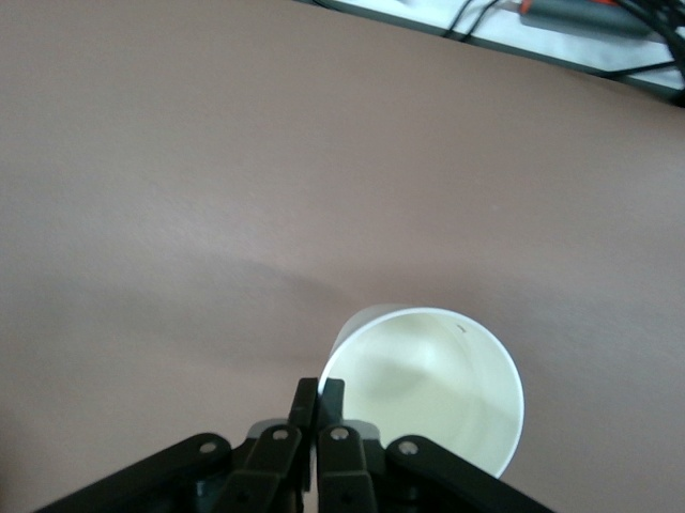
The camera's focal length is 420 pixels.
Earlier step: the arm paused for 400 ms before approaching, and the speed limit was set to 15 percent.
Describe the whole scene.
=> A black gripper reaches in from the bottom edge over a smooth, brownish-pink surface, with its fingertips at the rim of a white cup. Most of the surface is bare. In the top right corner there are black cables and a dark grey cylindrical object with orange-red parts on a pale area.
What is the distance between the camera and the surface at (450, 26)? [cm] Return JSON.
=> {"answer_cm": 30.6}
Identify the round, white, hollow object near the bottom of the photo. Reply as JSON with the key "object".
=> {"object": "cup"}
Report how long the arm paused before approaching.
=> 400 ms
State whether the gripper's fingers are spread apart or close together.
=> Close together
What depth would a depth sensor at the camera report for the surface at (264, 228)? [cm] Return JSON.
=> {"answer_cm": 29.9}
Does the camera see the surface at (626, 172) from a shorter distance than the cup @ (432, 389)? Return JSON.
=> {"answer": false}
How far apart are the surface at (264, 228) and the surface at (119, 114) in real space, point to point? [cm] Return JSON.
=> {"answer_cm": 13.5}
